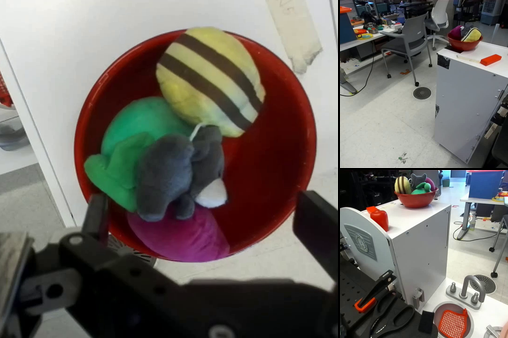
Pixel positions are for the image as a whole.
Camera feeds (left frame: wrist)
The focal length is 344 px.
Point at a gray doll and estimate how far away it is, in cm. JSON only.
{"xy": [165, 173], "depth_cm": 18.9}
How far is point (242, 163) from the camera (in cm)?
27.5
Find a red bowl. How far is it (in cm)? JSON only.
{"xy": [270, 169], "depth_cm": 25.4}
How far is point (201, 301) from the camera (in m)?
0.08
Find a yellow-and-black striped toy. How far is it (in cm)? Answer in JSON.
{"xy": [211, 80], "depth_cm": 17.2}
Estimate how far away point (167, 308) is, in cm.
7.7
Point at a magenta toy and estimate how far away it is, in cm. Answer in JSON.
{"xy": [186, 235], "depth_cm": 21.7}
